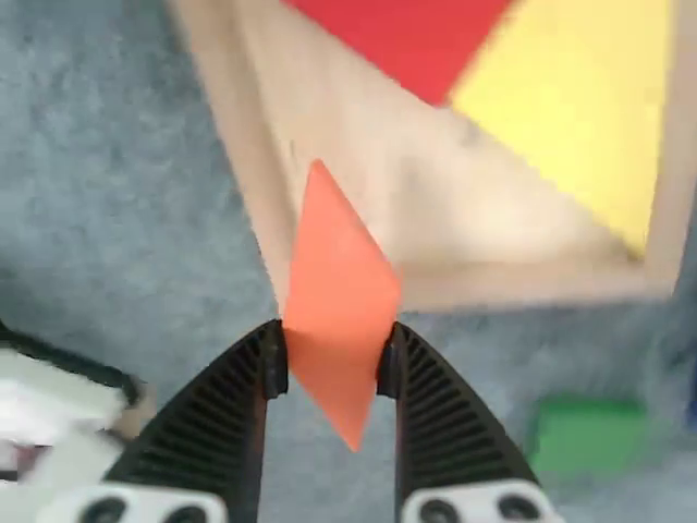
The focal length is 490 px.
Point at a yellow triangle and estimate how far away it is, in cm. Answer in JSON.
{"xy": [564, 82], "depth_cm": 12.9}
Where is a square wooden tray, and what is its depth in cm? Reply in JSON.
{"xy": [477, 233], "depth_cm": 15.8}
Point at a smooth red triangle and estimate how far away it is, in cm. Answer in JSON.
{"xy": [422, 40], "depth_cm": 12.5}
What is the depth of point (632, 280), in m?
0.157
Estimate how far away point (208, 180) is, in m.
0.157
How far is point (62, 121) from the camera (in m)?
0.150
